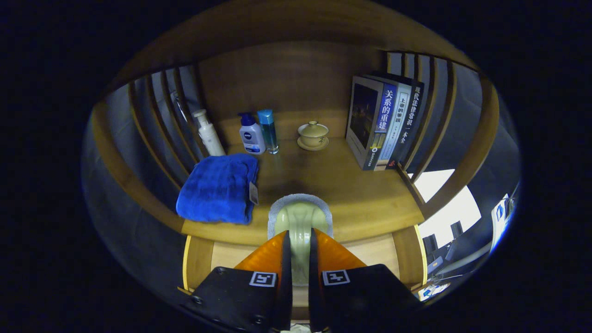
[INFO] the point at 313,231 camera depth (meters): 0.123
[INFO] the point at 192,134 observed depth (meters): 0.311
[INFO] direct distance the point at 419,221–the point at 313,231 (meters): 0.271
